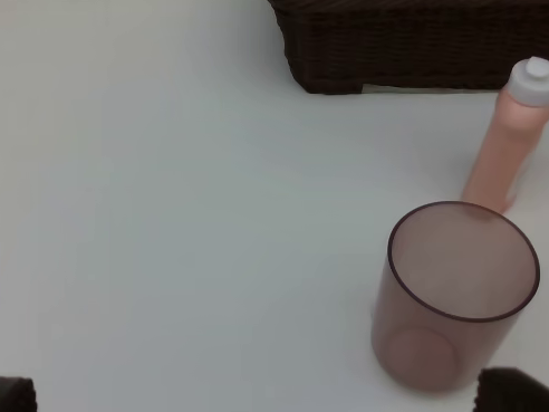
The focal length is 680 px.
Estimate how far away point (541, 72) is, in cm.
37.6
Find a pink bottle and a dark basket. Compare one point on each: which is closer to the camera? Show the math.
Pink bottle: at (512, 141), depth ~ 40.8 cm
Dark basket: at (432, 24), depth ~ 48.1 cm
Comparison: 40.8 < 48.1
Closer to the camera: pink bottle
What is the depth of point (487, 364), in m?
0.365
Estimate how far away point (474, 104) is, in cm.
53.7
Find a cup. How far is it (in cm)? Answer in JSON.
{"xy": [454, 293], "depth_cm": 38.8}
